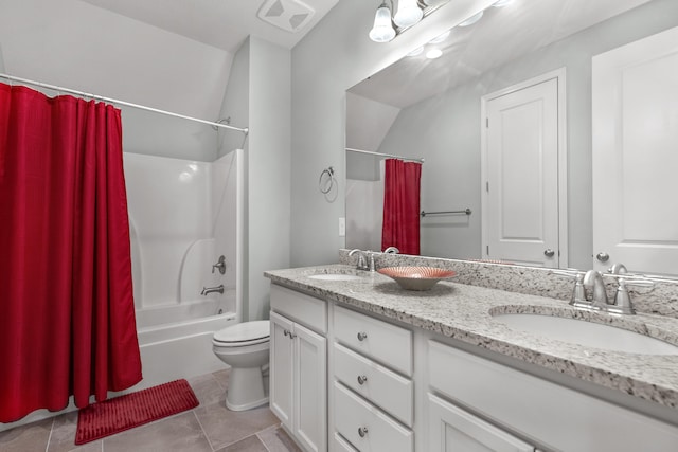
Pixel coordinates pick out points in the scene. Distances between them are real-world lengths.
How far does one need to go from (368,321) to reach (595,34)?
1.22 m

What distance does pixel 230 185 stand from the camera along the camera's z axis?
2.66 m

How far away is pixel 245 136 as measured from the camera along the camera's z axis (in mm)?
2539

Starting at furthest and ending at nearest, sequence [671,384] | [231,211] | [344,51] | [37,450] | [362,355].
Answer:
[231,211] > [344,51] > [37,450] > [362,355] > [671,384]

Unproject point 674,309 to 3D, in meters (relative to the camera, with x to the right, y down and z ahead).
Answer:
(0.95, 0.24, 0.87)

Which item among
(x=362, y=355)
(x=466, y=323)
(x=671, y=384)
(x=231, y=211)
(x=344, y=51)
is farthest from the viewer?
(x=231, y=211)

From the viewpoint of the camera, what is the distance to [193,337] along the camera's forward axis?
89.7 inches

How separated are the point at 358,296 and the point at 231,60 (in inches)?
106

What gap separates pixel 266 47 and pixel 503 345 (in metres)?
2.77

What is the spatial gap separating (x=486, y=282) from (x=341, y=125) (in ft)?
4.62

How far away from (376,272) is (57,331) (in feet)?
5.98

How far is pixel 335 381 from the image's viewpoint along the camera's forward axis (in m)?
1.24

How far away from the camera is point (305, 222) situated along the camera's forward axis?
250 cm

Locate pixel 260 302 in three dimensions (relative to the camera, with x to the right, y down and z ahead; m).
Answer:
(-0.65, 0.63, 2.54)

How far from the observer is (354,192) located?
6.80 feet

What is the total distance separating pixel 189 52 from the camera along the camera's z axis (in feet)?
8.70

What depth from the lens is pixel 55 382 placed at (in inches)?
67.2

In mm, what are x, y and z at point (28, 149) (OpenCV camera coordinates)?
(-1682, -413, 1662)

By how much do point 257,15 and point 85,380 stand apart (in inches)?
104

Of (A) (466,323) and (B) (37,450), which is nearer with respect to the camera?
(A) (466,323)

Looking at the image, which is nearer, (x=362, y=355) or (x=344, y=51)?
(x=362, y=355)

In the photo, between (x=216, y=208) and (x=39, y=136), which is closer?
(x=39, y=136)

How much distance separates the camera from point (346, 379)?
1.17 m
